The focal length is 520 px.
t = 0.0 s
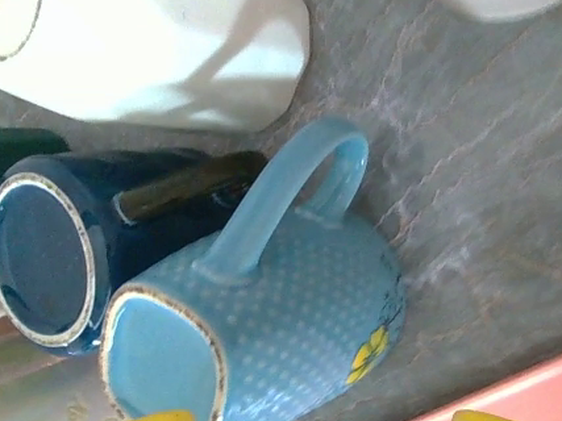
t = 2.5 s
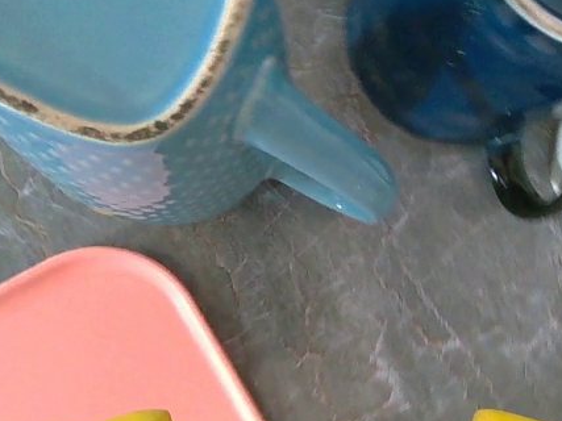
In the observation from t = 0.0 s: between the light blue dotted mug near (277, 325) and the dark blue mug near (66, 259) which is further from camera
dark blue mug
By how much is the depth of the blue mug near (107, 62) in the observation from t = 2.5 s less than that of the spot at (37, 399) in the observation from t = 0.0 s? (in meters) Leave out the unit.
0.170
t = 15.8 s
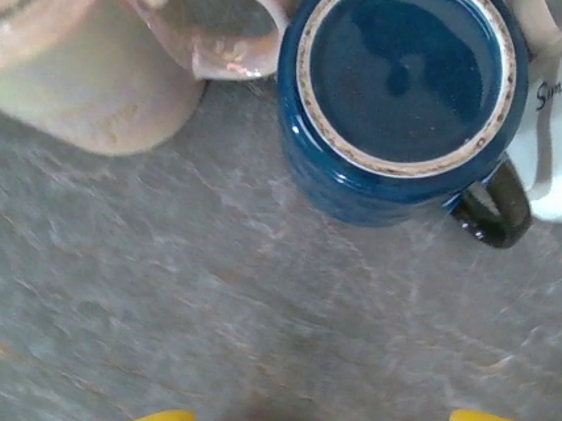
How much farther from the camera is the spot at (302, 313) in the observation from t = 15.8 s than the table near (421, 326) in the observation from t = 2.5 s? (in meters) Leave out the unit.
0.041
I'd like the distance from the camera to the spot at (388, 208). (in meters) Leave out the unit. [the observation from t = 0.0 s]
0.217
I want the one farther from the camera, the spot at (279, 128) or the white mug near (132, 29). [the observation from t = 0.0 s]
spot at (279, 128)
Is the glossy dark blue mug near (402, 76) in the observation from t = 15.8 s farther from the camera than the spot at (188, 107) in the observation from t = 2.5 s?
yes
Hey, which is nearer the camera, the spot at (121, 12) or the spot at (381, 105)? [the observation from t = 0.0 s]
spot at (121, 12)
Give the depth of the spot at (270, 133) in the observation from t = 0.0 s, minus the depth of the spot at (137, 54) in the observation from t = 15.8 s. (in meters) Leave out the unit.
0.063
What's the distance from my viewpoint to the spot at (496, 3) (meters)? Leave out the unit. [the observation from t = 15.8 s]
0.164
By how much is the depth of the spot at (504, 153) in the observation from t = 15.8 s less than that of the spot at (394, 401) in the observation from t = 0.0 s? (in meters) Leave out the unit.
0.056
